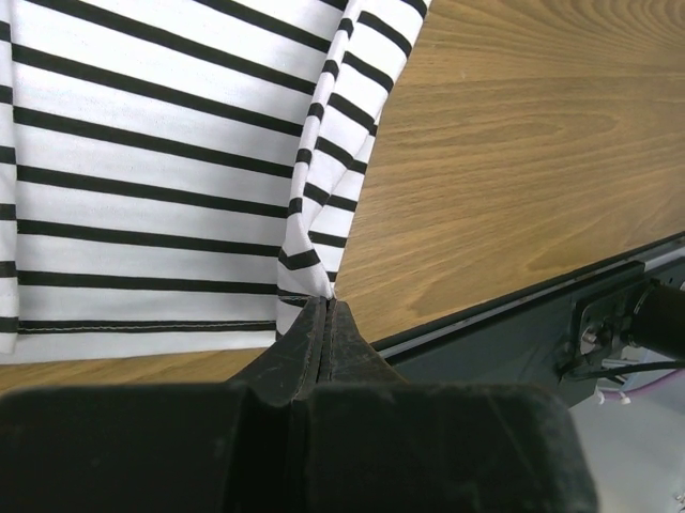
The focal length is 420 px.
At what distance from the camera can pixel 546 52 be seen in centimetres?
25.0

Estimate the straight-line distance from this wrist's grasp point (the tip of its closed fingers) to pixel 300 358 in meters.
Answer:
0.060

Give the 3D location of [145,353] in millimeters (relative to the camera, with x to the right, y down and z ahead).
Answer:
(-85, 39, 177)

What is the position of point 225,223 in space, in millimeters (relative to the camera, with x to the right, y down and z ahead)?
(-52, -17, 180)

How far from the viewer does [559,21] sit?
0.248 metres

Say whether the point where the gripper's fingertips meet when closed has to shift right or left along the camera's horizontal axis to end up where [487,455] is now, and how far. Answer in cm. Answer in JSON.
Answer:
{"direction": "right", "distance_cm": 1.6}

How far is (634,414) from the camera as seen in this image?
0.493m

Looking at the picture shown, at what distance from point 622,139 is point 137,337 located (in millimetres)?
355

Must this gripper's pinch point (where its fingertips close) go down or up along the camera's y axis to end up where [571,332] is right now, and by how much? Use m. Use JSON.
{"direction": "down", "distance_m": 0.045}

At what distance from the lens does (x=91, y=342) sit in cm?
16.5

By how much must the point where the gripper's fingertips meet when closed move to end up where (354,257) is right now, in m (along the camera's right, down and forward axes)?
(0.011, -0.019, 0.072)

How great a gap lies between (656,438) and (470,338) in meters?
0.473

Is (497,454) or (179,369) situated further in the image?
(179,369)

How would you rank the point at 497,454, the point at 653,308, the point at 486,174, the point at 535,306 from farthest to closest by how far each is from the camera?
the point at 653,308 > the point at 535,306 > the point at 486,174 > the point at 497,454

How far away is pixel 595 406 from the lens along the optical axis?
0.430 m

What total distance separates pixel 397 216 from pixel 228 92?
10.7cm

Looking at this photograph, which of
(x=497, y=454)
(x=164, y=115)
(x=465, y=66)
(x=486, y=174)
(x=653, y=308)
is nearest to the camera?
(x=497, y=454)

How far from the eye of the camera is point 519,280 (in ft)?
0.994

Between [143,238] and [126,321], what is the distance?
0.115 feet

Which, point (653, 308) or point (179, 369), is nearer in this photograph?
point (179, 369)

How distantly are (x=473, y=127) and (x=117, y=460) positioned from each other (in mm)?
244

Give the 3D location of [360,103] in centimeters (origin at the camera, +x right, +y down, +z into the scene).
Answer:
(0.7, -7.1, 18.6)

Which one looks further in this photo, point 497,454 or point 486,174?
point 486,174

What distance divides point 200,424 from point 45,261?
0.154 m

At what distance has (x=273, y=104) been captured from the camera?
175 millimetres

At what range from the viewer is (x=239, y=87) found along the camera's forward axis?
0.167 metres

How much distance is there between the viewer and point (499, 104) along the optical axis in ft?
0.796
